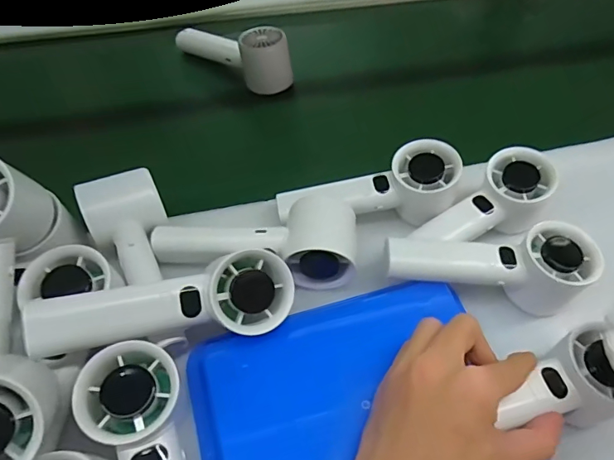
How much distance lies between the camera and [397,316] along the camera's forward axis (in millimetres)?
339

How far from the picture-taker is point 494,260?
34.6 centimetres

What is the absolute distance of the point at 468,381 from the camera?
0.24 metres

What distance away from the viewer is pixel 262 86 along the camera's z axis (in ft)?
1.80

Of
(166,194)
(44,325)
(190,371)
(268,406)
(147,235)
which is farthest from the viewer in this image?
(166,194)

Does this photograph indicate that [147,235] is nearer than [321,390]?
No

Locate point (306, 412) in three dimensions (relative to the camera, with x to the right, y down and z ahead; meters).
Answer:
(0.000, 0.121, 0.310)

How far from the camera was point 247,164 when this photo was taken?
65.1cm

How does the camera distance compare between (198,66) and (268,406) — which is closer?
(268,406)

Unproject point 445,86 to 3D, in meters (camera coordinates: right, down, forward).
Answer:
(0.233, -0.241, 0.771)

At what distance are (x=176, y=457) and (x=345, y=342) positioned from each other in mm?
128

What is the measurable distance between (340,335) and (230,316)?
78mm

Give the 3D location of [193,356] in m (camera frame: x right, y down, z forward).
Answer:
(-0.082, 0.091, 0.343)

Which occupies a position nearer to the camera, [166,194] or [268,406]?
[268,406]

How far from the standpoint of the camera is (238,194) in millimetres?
649

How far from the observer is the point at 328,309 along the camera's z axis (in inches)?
13.39

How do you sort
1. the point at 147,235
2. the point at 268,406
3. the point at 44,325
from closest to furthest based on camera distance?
the point at 44,325, the point at 268,406, the point at 147,235

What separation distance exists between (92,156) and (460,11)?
582mm

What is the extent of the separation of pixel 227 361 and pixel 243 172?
0.37m

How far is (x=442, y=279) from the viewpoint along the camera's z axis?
1.139 ft

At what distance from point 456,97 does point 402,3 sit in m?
0.17

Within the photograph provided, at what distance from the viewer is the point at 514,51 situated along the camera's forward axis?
2.442 feet

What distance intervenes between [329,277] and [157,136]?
0.34m
